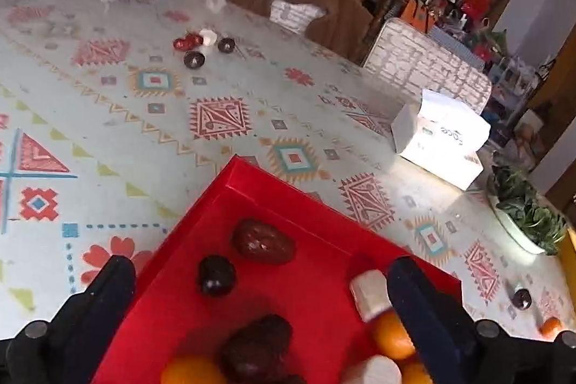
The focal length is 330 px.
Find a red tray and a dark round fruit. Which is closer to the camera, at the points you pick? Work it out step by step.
Red tray: at (324, 236), depth ≈ 27.3 cm
Dark round fruit: at (216, 275), depth ≈ 19.6 cm
Depths: 19.6 < 27.3
Answer: dark round fruit
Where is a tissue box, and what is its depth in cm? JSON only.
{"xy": [421, 140], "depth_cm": 42.0}
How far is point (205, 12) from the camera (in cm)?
60.3
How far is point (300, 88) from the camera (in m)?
0.489
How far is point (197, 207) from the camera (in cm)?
22.2
